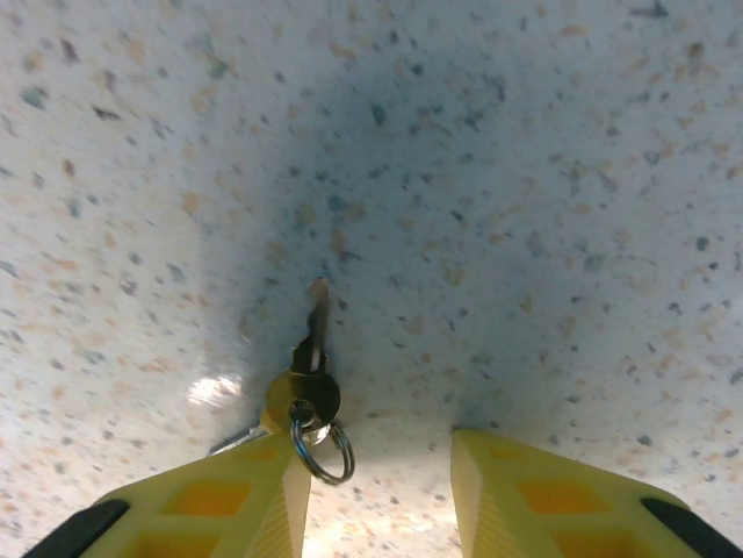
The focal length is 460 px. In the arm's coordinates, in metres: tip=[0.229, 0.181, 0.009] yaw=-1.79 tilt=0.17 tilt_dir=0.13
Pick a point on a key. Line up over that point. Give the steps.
Key: pixel (311, 349)
Going straight down, the gripper lands at: (380, 450)
Offset right in the picture ≈ -0.012 m
Offset up in the picture ≈ 0.024 m
Picture right, in the arm's axes = (cos(yaw), sin(yaw)) = (cos(-1.79), sin(-1.79)) = (-0.217, -0.976)
Picture up, in the arm's axes = (-sin(yaw), cos(yaw)) = (0.976, -0.217)
Move = offset right × picture right + offset up × picture up = -0.012 × (-0.217, -0.976) + 0.024 × (0.976, -0.217) = (0.026, 0.007) m
Goal = tip + move = (0.229, 0.181) + (0.026, 0.007) = (0.255, 0.188) m
Length of the move = √(0.026² + 0.007²) = 0.027 m
Lined up before moving (within 0.02 m)? 0.027 ≥ 0.02, so no
